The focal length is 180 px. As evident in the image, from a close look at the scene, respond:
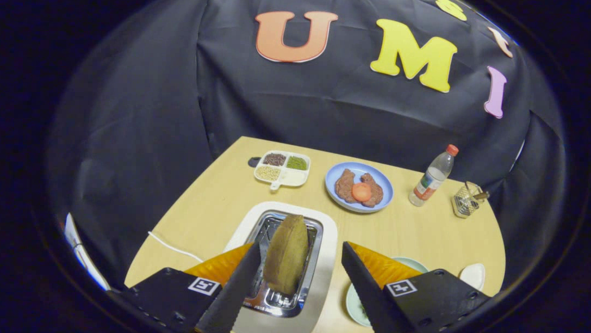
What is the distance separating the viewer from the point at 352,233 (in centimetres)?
36.7

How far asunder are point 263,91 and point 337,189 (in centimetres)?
51.8

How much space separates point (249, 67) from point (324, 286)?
0.77 metres

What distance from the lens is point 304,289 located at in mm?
134

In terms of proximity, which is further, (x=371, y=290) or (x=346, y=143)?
(x=346, y=143)

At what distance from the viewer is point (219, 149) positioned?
0.83 m

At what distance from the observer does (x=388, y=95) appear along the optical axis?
0.56 metres

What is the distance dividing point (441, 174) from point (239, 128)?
794mm

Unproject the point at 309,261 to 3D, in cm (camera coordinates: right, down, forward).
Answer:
(1.3, 12.0, 16.6)

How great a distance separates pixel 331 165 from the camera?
57.7cm

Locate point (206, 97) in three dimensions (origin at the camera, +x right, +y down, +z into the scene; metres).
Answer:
(-0.410, -0.361, 0.662)

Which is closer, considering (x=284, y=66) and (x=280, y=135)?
(x=284, y=66)

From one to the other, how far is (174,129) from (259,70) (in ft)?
1.48

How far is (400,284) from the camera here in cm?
5.7

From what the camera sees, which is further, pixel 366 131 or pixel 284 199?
pixel 366 131

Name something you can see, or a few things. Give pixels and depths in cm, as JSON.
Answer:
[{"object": "toaster", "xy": [323, 275], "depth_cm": 14.8}, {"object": "bench", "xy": [431, 232], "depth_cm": 34.7}]

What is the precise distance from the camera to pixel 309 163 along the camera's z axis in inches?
21.90

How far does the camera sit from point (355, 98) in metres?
0.60
